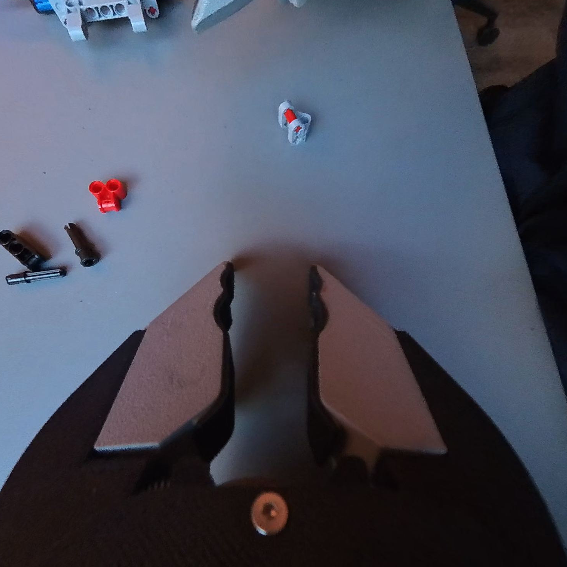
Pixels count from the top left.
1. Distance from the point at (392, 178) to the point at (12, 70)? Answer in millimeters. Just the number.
224
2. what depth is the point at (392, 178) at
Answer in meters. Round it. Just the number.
0.18
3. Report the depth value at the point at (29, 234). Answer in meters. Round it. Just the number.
0.15
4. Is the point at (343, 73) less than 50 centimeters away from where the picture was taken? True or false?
True.
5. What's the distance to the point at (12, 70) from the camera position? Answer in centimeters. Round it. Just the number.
18
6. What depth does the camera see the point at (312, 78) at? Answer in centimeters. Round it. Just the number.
19
